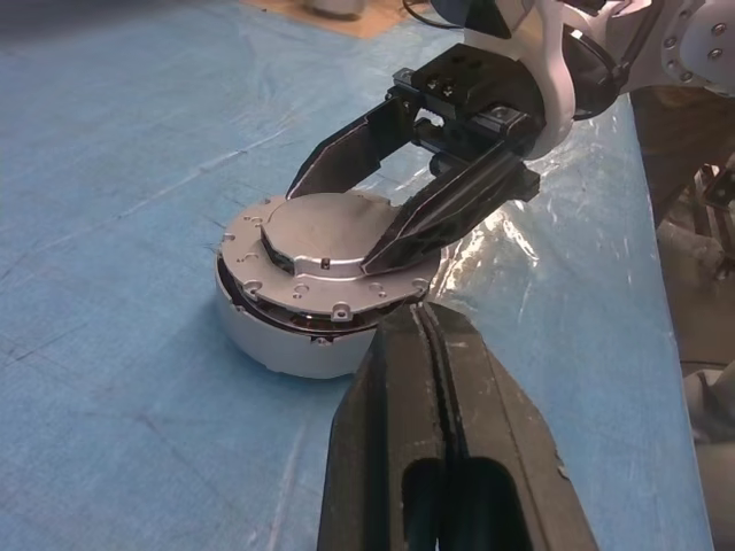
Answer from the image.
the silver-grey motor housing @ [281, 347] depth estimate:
16.9 cm.
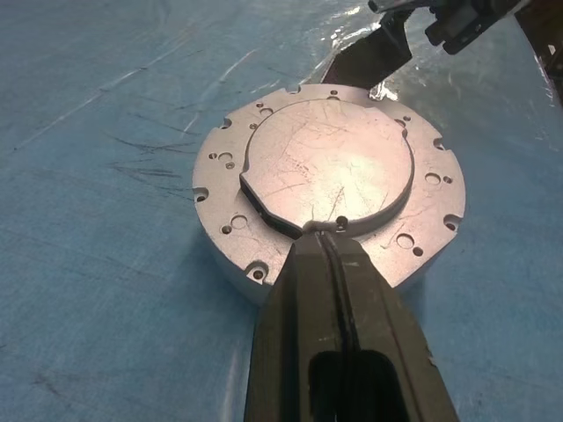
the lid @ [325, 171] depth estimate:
11.7 cm.
